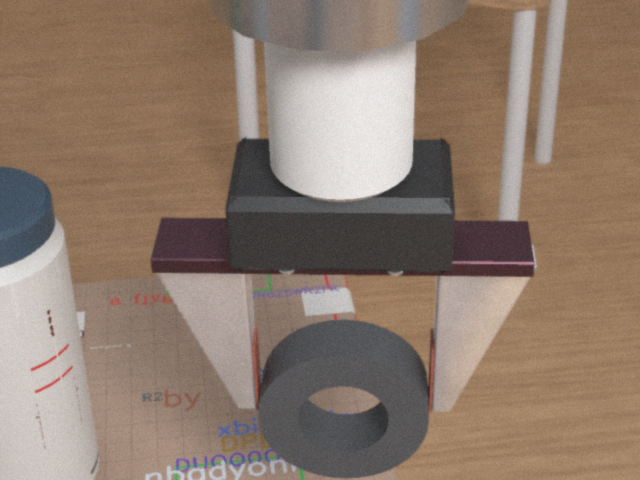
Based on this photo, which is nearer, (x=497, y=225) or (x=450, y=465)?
(x=497, y=225)

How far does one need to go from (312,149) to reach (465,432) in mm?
1217

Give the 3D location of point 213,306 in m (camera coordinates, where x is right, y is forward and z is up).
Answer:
(-0.035, 0.408, -0.022)

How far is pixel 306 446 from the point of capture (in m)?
0.442

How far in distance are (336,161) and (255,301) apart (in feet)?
1.004

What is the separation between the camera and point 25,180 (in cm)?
47.7

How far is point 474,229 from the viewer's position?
400 millimetres

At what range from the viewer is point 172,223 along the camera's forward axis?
406 mm

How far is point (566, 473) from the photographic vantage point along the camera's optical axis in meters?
1.465

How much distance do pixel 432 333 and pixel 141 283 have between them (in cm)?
27.9

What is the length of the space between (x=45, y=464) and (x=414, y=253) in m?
0.212

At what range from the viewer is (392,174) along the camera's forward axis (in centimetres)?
36.4

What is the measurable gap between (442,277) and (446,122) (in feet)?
5.975

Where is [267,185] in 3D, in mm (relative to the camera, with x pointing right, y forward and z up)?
(-16, 374, 17)

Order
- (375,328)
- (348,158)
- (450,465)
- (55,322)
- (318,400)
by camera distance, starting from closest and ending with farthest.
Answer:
1. (348,158)
2. (375,328)
3. (55,322)
4. (318,400)
5. (450,465)

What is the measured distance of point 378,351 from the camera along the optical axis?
0.420 m

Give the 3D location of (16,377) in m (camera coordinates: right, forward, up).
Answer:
(-0.118, 0.477, -0.053)

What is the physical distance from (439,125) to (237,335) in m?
1.802

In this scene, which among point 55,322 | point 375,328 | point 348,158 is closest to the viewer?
point 348,158

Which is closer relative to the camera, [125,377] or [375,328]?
[375,328]

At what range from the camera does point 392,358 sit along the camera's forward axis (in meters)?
0.421

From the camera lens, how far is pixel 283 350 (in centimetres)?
43.1
